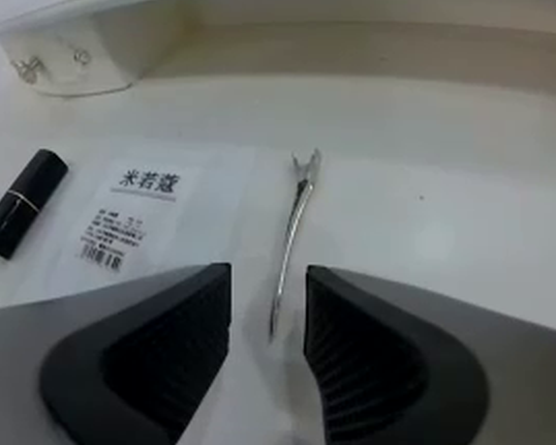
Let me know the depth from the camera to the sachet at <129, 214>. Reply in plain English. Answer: In camera coordinates, the sachet at <129, 214> has a depth of 0.168 m.
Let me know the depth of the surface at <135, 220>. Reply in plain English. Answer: In camera coordinates, the surface at <135, 220> has a depth of 0.165 m.
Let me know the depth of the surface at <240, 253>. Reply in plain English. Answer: In camera coordinates, the surface at <240, 253> has a depth of 0.148 m.
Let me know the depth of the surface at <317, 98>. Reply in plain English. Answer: In camera coordinates, the surface at <317, 98> has a depth of 0.188 m.
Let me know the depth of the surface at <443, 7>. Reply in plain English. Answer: In camera coordinates, the surface at <443, 7> has a depth of 0.190 m.
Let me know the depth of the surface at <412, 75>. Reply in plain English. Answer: In camera coordinates, the surface at <412, 75> has a depth of 0.183 m.
